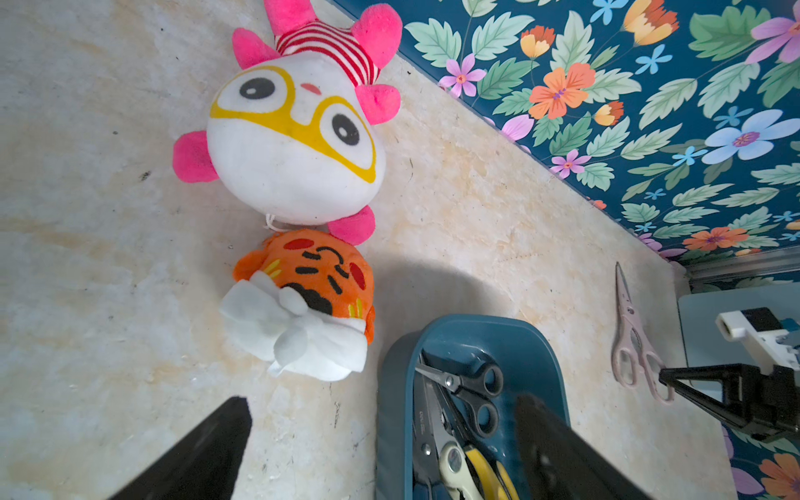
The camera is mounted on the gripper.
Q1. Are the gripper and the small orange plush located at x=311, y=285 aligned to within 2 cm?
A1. no

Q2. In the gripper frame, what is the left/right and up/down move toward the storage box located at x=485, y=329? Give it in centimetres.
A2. 8.5 cm to the right; 7.8 cm down

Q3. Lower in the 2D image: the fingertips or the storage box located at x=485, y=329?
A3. the fingertips

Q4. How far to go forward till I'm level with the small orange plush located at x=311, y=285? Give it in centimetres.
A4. ~8.3 cm

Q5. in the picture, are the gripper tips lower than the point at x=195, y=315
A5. yes

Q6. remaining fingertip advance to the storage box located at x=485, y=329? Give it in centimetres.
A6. ~12.5 cm

